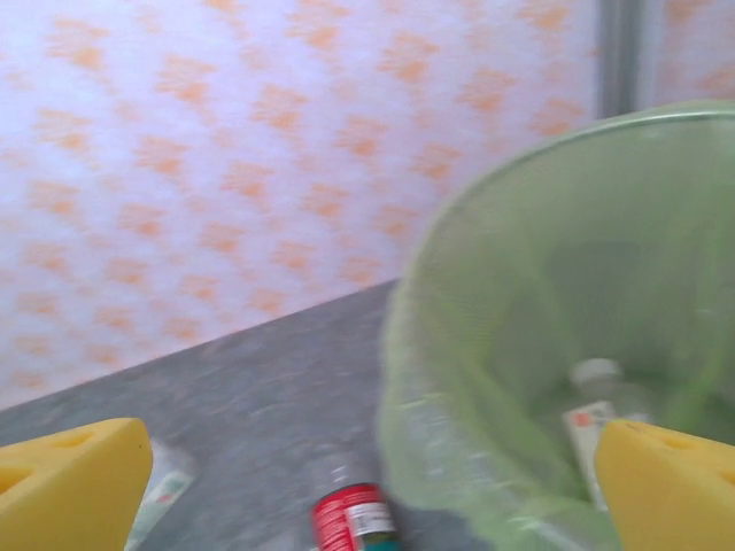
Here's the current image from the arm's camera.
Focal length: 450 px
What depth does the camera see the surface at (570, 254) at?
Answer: 13.1 inches
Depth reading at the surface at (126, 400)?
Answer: 25.9 inches
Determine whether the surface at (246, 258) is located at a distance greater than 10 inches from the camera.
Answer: yes
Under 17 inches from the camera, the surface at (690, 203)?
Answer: yes
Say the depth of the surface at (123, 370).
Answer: 27.7 inches
